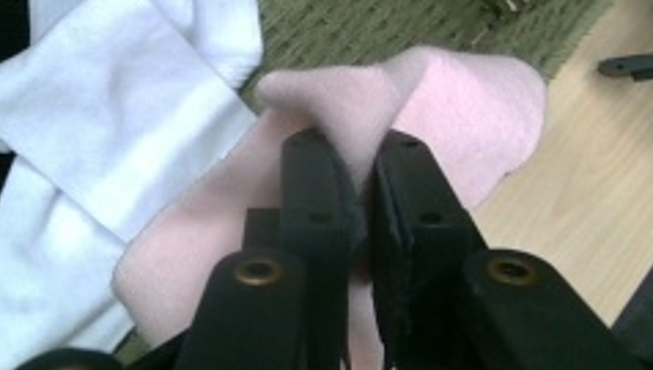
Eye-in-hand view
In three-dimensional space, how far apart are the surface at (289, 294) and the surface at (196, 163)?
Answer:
From the surface at (289, 294) to the surface at (196, 163) it is 20 cm.
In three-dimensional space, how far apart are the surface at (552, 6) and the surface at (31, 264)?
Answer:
From the surface at (552, 6) to the surface at (31, 264) it is 25 cm.
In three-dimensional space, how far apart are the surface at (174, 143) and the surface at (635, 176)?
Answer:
From the surface at (174, 143) to the surface at (635, 176) it is 29 cm.
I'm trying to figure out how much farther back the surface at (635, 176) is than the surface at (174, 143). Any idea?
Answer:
Along the optical axis, the surface at (635, 176) is offset behind the surface at (174, 143) by 13 cm.
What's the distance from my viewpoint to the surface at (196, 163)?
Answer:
The camera is separated from the surface at (196, 163) by 26 cm.
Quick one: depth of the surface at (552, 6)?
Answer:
From the lens, the surface at (552, 6) is about 27 cm away.
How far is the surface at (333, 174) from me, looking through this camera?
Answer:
Measured from the camera, the surface at (333, 174) is 9 cm away.
